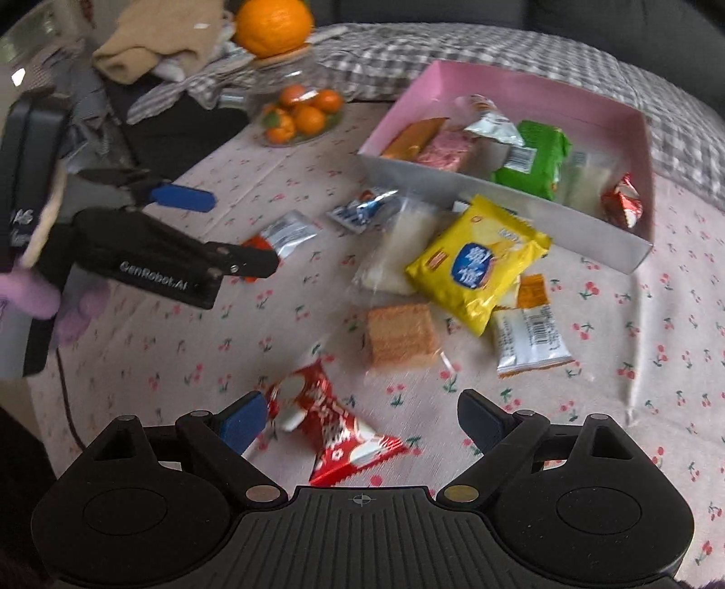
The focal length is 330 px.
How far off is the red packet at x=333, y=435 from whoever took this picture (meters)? 0.155 m
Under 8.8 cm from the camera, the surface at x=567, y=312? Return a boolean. false
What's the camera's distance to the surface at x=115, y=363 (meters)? 0.244 m
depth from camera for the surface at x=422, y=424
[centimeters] 18.0 cm
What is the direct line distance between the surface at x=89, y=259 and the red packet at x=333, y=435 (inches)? 5.7 in
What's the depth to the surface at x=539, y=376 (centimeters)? 18.3 cm
